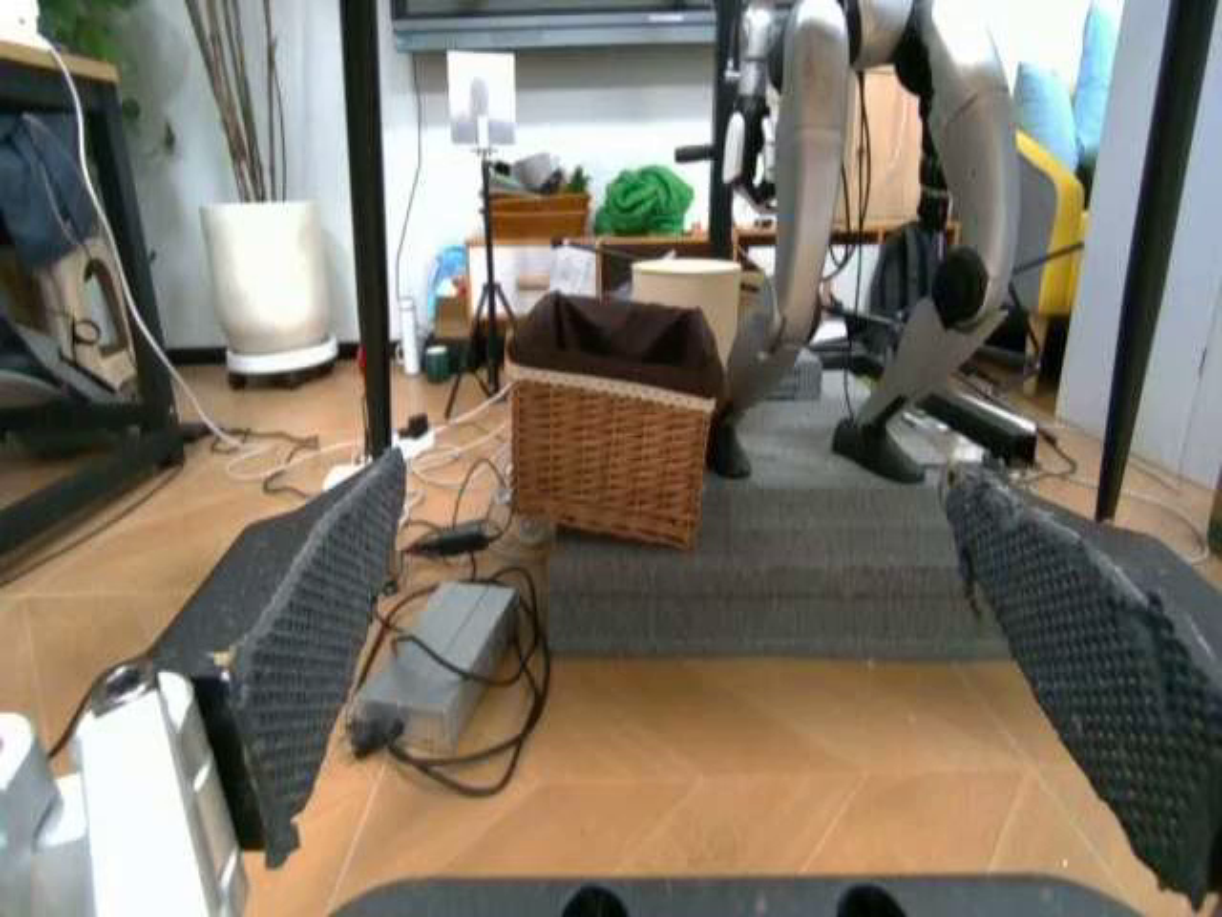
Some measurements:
If you measured the wicker basket @ [608, 453] with a tape, what would you get along its longest side? Use centimeters. Tell me briefly. Estimated 28.2 cm.
